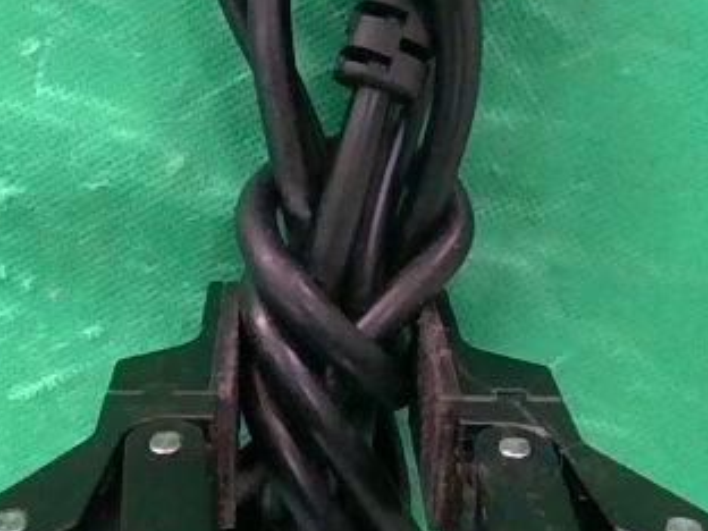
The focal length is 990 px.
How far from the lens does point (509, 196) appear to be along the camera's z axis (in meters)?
0.179

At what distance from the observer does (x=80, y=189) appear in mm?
165

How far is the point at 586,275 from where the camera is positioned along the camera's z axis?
0.183 meters

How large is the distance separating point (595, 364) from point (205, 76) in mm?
89

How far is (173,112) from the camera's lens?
0.164 meters

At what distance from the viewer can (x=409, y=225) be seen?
147 millimetres

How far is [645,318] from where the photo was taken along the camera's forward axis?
0.613 ft

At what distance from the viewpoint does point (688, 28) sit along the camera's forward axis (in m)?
0.177

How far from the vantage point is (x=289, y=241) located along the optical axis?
14.8 cm

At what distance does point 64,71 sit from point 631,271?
0.106 m

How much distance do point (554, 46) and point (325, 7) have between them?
0.132 ft

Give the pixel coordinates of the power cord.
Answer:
(346, 98)

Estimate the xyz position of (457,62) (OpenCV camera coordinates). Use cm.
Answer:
(1.4, -2.8, 13.8)

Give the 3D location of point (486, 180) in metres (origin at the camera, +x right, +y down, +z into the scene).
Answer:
(0.023, -0.015, 0.177)

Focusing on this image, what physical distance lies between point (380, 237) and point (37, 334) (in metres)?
0.066
